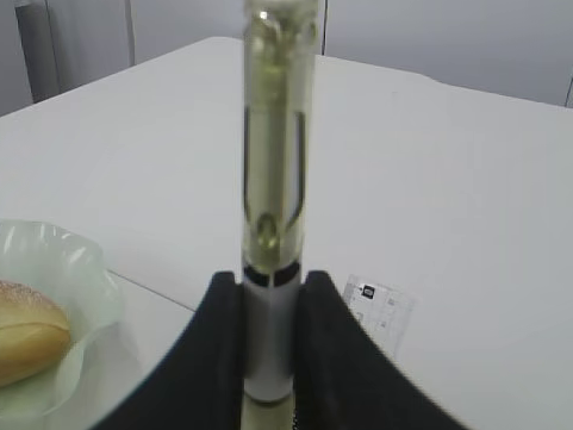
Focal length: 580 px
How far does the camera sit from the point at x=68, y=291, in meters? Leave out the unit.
0.413
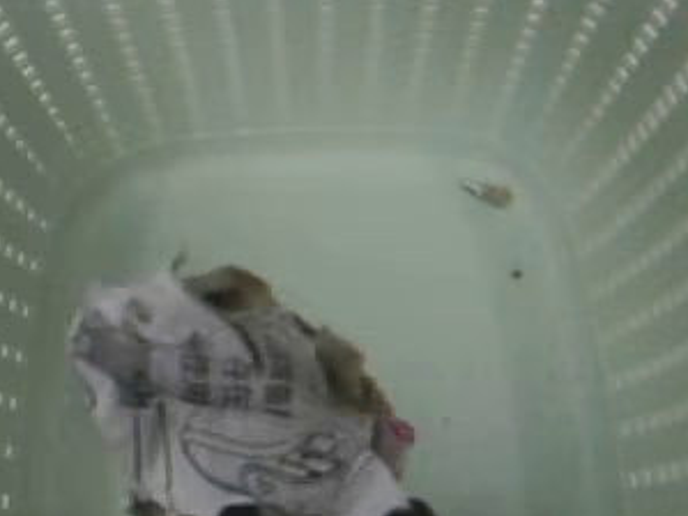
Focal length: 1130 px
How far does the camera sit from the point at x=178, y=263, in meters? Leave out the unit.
0.264
